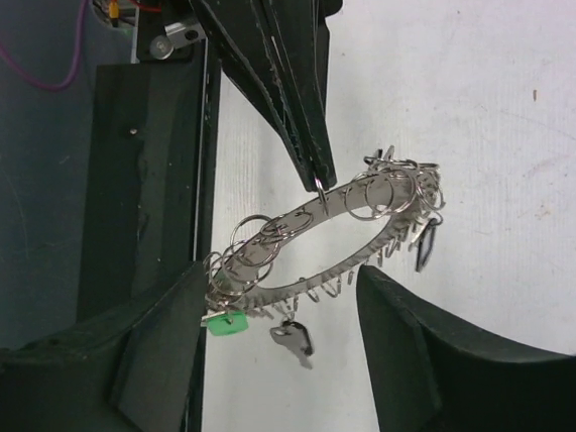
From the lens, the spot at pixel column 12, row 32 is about 517 mm away.
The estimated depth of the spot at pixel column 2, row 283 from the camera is 473 mm.
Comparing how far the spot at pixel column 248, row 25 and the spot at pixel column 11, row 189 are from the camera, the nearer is the spot at pixel column 248, row 25.
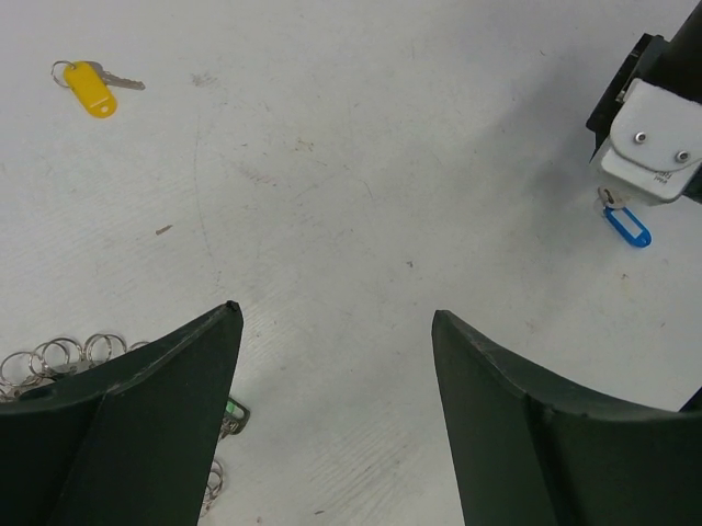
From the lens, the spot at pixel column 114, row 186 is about 314 mm away.
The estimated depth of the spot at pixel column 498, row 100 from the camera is 389 mm.
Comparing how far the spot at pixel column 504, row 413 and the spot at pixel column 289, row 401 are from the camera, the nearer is the spot at pixel column 504, row 413.
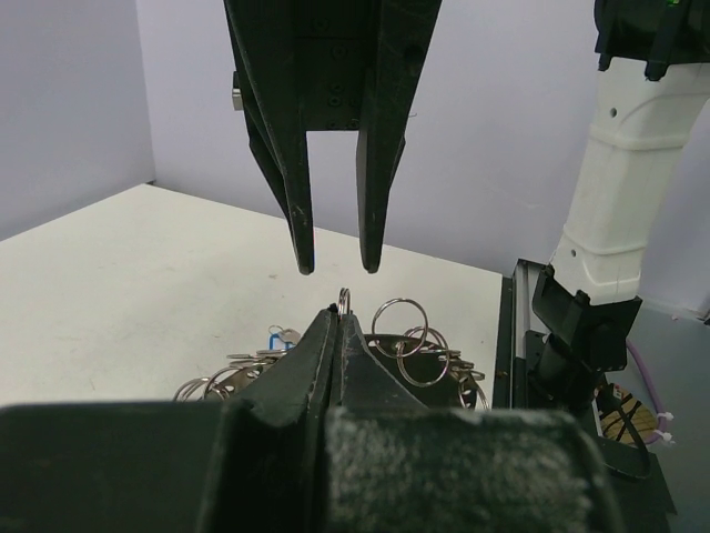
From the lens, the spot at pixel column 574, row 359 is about 430 mm away.
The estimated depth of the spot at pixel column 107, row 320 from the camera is 504 mm.
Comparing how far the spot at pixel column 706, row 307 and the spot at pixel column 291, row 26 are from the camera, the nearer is the spot at pixel column 291, row 26.
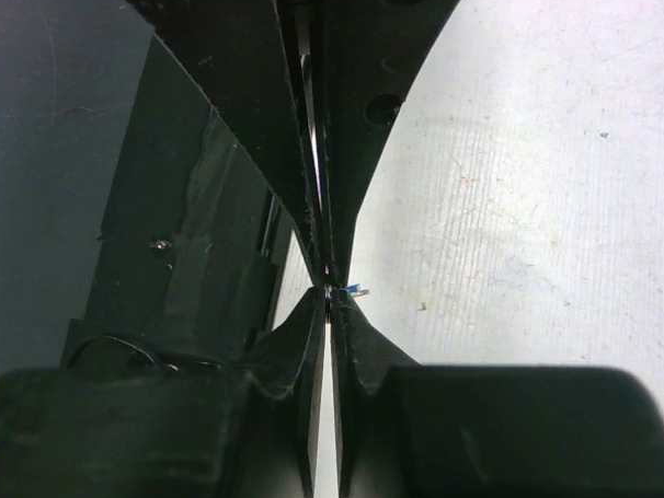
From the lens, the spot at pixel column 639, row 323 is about 296 mm away.
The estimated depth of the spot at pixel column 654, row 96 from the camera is 321 mm.
